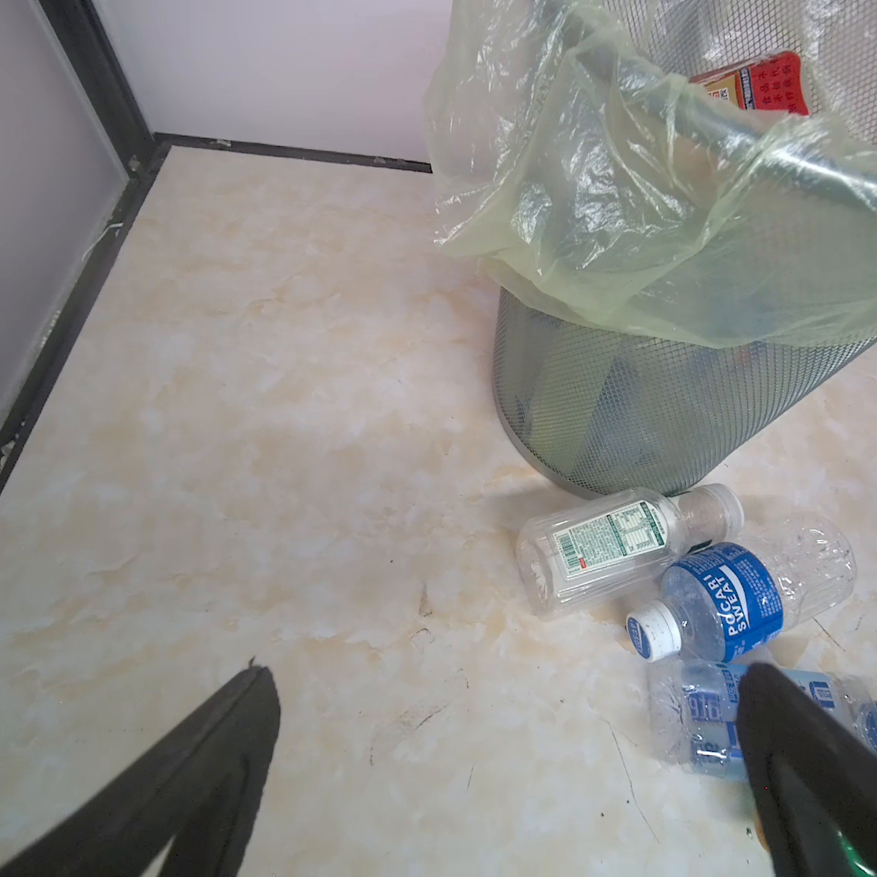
If the gripper swept sideways toward the white-labelled bottle at (599, 549), which of its sides, left or right, would the gripper reach first, as seen from the camera? left
Turn the image a quarter turn counterclockwise. Which of the white-labelled bottle at (599, 549) or the blue-labelled bottle at (692, 686) would then be further left? the white-labelled bottle
